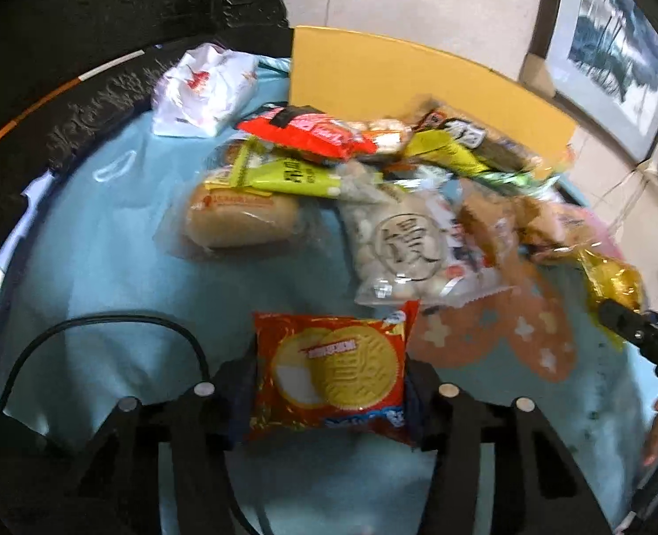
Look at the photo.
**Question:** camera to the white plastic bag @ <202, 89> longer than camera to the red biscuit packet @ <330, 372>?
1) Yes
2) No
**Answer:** 1

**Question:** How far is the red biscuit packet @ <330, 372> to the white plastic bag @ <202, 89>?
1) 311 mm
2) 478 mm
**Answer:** 1

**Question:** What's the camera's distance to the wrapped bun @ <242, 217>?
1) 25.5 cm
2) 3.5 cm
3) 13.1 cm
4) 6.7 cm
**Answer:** 3

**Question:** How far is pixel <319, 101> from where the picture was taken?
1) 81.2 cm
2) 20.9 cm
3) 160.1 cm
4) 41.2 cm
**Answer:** 2

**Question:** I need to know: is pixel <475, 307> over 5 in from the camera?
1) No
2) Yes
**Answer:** 2

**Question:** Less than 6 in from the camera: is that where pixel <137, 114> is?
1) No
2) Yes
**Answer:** 1

